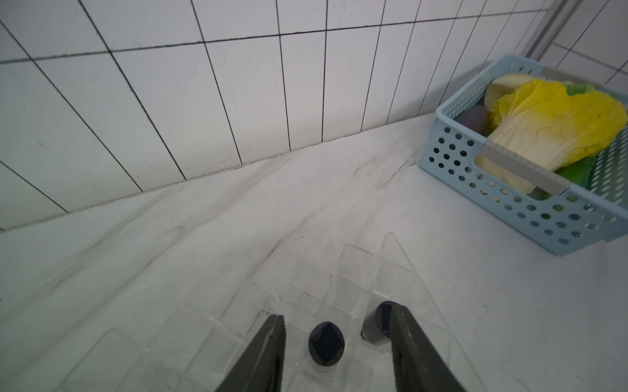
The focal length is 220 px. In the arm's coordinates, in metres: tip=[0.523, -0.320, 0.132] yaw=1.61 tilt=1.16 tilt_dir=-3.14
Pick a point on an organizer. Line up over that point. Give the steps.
Organizer: pixel (581, 217)
Spot straight below the gripper: (313, 354)
Gap right in the picture ≈ 0.245 m
Gap up in the picture ≈ 0.097 m
Picture right, in the arm's axes = (cos(yaw), sin(yaw)) = (cos(1.61), sin(1.61)) = (-0.039, 0.999)
Picture up, in the arm's axes = (-sin(yaw), cos(yaw)) = (-0.999, -0.039)
Move = gap right × picture right + gap up × picture up = 0.245 × (-0.039, 0.999) + 0.097 × (-0.999, -0.039) = (-0.106, 0.241) m
Goal = tip + move = (0.523, -0.320) + (-0.106, 0.241) = (0.417, -0.079) m
Distance to move = √((-0.106)² + 0.241²) = 0.263 m
Lined up before moving (within 0.02 m)? 0.263 ≥ 0.02, so no
